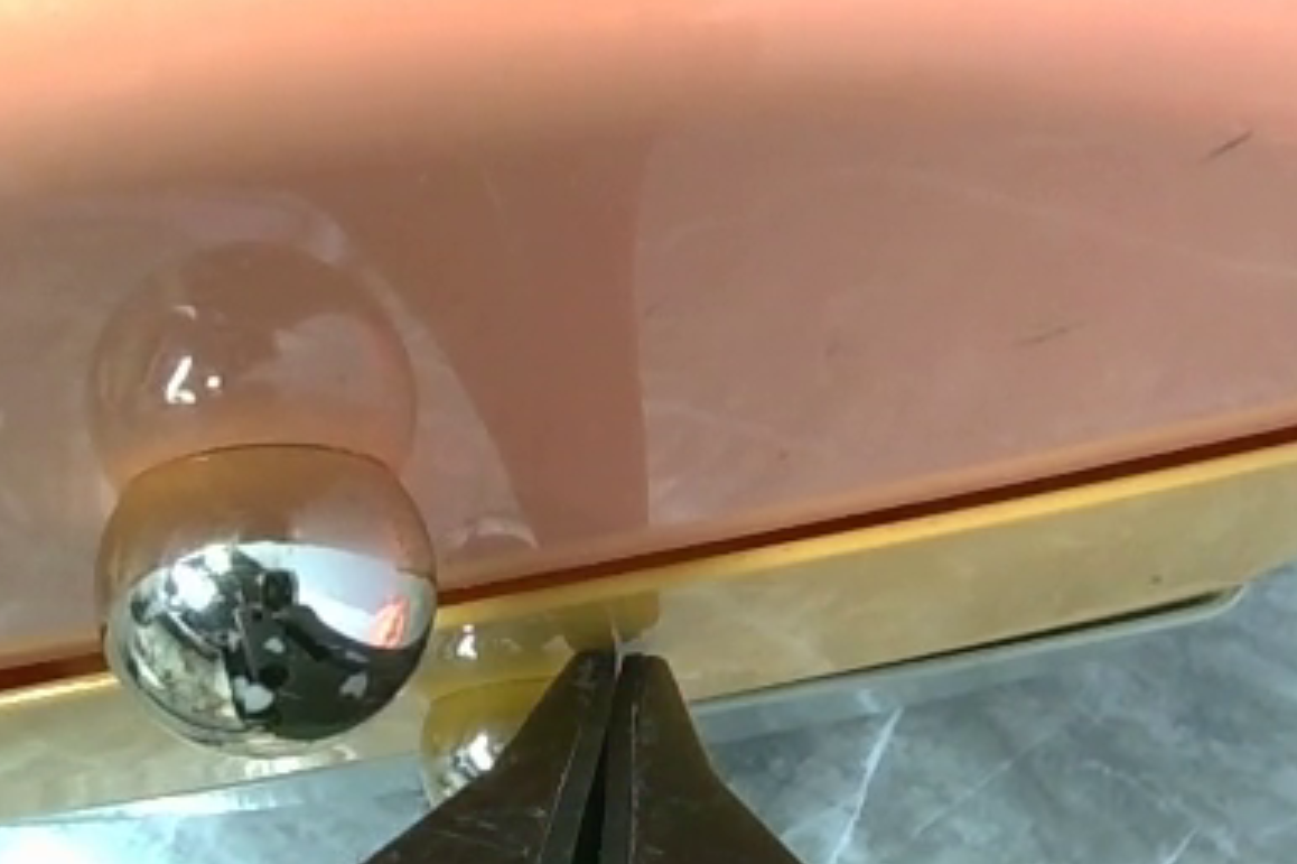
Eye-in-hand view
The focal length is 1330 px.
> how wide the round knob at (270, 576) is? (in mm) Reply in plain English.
Side to side, the width of the round knob at (270, 576) is about 24 mm.
